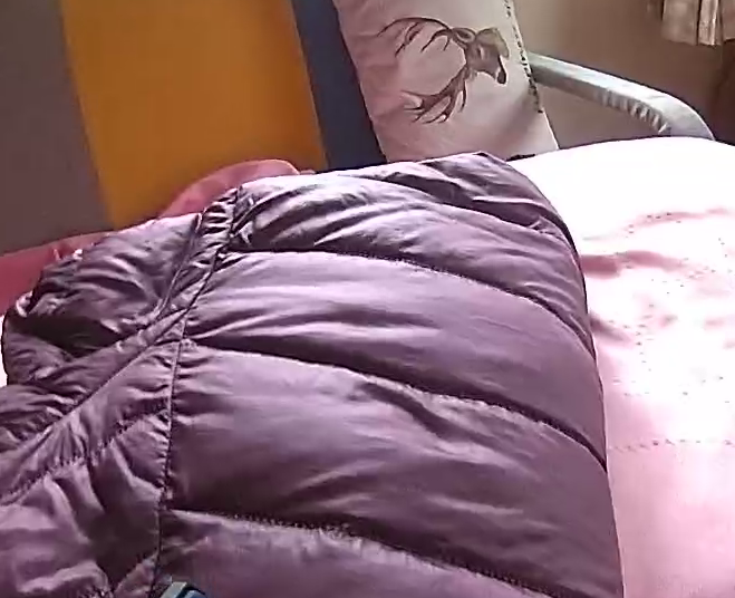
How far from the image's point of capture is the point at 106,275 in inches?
10.58

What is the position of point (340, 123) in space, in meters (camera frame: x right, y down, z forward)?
(-0.052, -0.299, 1.141)

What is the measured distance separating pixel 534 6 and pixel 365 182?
4.533ft

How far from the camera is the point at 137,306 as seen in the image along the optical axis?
252 mm

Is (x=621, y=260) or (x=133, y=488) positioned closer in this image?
(x=133, y=488)

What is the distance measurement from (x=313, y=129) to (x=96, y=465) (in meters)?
1.021

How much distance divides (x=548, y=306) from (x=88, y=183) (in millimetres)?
997

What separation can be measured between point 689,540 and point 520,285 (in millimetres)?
119

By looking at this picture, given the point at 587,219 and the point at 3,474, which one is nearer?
the point at 3,474

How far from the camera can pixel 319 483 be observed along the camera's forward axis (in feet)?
0.544

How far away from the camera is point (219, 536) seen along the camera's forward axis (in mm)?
157

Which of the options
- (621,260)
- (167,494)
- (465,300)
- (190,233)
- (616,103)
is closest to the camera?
(167,494)

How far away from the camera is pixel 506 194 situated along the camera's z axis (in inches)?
12.46

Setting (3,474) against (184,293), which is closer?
(3,474)

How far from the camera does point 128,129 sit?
1.067m

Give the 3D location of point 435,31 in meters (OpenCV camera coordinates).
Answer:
(0.094, -0.431, 1.037)

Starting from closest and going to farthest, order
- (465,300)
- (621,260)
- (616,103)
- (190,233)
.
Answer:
(465,300), (190,233), (621,260), (616,103)

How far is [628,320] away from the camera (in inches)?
14.99

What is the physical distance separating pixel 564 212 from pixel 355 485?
0.400 m

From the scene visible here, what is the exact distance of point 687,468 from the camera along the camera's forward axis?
0.260 meters

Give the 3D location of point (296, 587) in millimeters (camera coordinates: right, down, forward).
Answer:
(-18, 64, 144)

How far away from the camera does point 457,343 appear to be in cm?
21.6

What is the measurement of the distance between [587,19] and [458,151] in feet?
2.398
